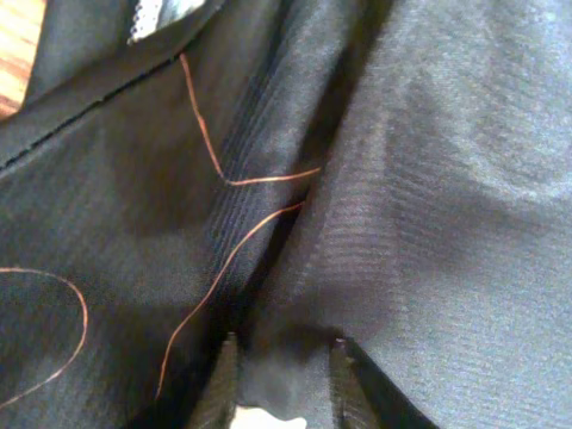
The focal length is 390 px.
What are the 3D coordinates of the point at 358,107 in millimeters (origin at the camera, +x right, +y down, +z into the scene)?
(15, -22, 80)

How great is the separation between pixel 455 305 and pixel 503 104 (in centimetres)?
5.0

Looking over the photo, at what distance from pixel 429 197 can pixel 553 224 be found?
1.46 inches

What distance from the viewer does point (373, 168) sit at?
0.083 meters

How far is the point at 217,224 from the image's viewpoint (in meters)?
0.084

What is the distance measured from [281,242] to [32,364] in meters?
0.059

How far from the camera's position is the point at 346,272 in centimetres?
8.8

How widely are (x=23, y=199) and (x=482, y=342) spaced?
4.35 inches

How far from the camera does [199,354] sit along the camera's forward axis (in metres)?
0.091

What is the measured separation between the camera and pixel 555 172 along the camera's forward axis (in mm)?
93

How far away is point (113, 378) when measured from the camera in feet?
0.278

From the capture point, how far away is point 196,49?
73mm

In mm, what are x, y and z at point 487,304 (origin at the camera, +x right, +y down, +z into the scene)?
(52, 23, 99)

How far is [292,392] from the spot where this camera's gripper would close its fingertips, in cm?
1.2

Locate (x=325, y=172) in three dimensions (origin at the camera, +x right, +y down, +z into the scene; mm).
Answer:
(9, -9, 85)

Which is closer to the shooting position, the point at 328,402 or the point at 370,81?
the point at 370,81

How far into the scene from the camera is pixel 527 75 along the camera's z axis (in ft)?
0.286

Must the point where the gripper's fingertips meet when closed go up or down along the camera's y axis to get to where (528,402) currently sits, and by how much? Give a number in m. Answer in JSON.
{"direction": "down", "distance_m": 0.020}

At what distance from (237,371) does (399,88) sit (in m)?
0.075

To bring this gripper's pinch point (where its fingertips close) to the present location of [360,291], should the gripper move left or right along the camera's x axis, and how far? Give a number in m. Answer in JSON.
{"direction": "right", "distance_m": 0.018}

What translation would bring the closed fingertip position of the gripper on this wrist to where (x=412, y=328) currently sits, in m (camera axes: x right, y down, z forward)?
(0.033, -0.005, 0.002)

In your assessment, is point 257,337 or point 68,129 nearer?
point 68,129

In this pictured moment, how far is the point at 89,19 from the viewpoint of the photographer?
0.256 ft

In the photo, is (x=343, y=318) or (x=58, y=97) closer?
(x=58, y=97)
